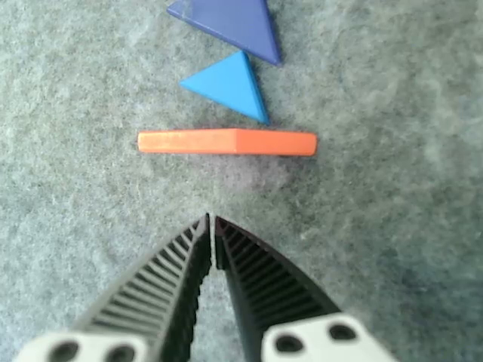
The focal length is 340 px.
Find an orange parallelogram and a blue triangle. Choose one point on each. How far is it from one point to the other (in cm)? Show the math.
Orange parallelogram: at (227, 142), depth ~ 13.7 cm
Blue triangle: at (227, 84), depth ~ 16.6 cm
Difference across the image ~ 3.1 cm
Depth difference = 16.6 - 13.7 = 2.9 cm
Total distance = sqrt(difference across the image**2 + depth difference**2) = sqrt(3.1**2 + 2.9**2) = 4.2 cm
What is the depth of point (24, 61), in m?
0.226
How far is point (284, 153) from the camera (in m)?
0.146
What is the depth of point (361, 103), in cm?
15.2
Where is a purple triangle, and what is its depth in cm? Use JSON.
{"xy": [230, 21], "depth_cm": 16.6}
